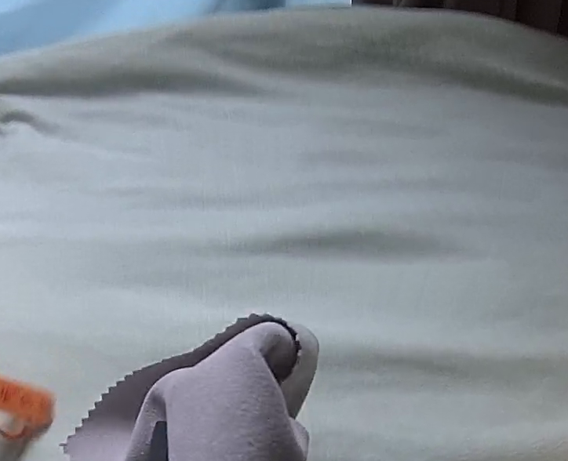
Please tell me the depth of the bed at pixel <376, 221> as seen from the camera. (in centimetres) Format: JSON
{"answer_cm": 25.5}
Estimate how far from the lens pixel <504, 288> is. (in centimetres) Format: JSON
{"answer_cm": 21.6}
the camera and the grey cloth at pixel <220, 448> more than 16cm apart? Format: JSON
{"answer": false}
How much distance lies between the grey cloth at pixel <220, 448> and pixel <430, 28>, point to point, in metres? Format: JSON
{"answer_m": 0.467}
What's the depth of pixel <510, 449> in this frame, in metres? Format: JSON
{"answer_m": 0.151}
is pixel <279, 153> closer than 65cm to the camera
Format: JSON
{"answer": true}
